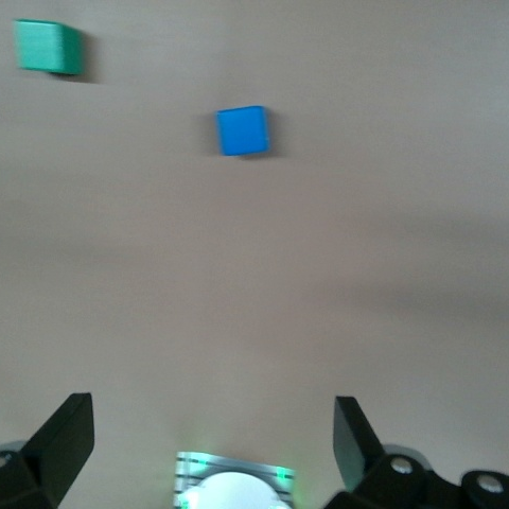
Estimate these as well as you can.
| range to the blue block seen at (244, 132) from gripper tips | 34.6 cm. |
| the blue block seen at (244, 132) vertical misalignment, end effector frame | 16.1 cm up. |
